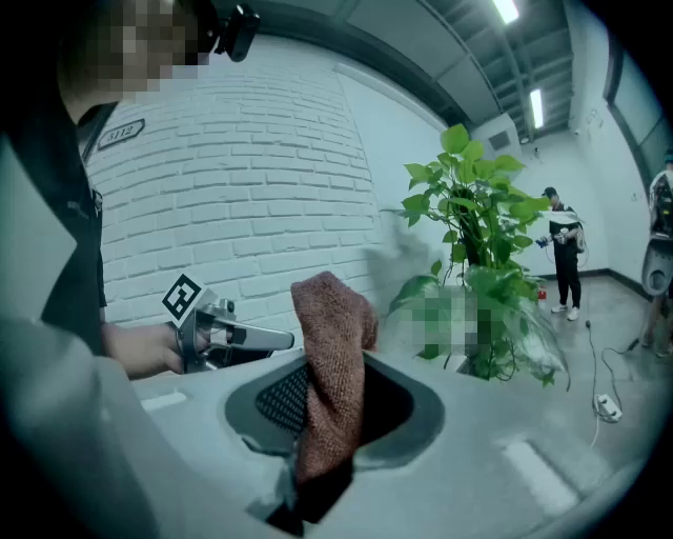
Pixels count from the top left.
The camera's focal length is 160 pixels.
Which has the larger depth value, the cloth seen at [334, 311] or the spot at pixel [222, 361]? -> the spot at pixel [222, 361]
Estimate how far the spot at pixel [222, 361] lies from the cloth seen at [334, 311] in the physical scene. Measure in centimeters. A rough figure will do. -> 20cm
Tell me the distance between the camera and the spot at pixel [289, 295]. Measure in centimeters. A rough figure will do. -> 50cm
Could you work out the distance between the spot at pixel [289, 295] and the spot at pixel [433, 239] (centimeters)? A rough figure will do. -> 90cm
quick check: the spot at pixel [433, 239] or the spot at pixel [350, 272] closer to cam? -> the spot at pixel [350, 272]
